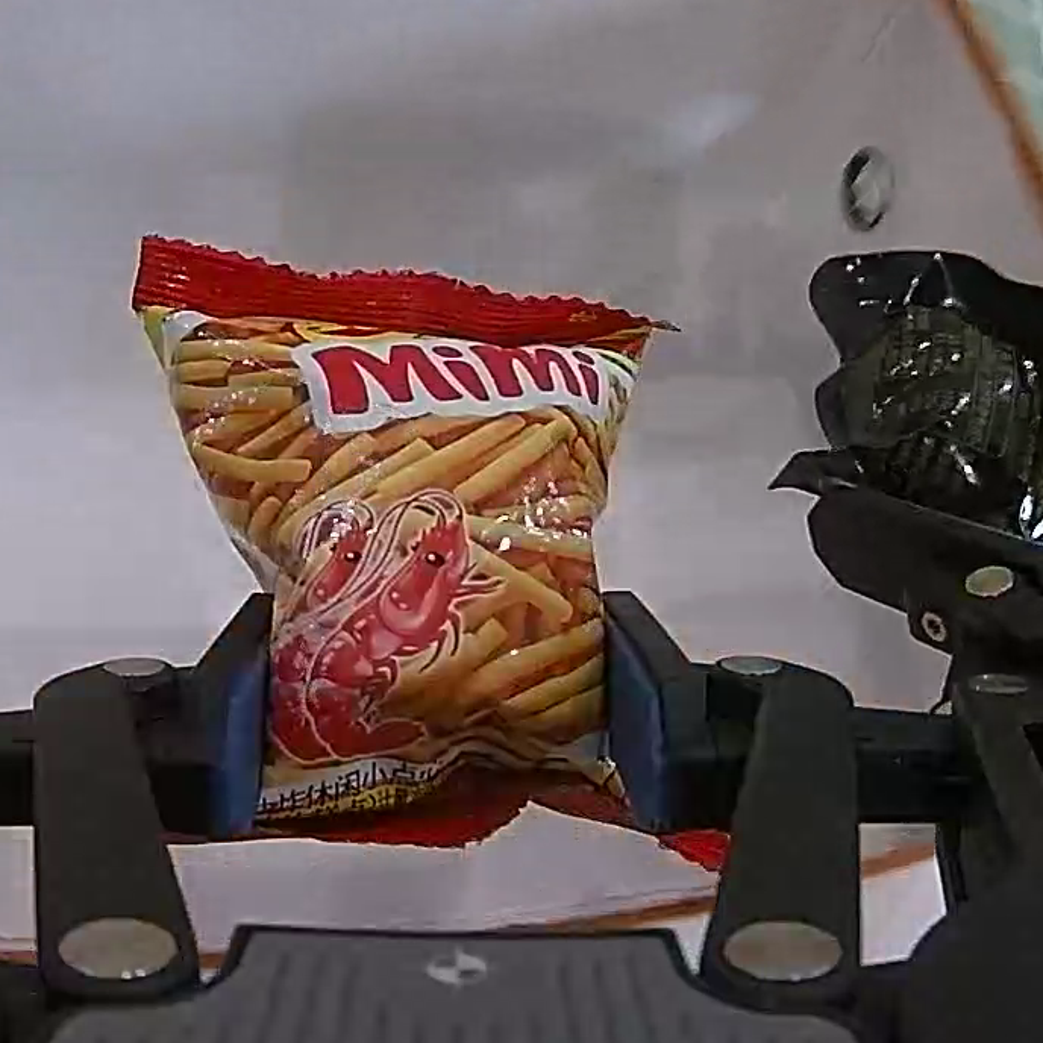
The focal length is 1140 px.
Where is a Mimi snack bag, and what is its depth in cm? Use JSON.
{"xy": [402, 443], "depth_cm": 13.6}
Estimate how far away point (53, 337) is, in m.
0.295
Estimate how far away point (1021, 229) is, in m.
0.240
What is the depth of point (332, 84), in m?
0.292
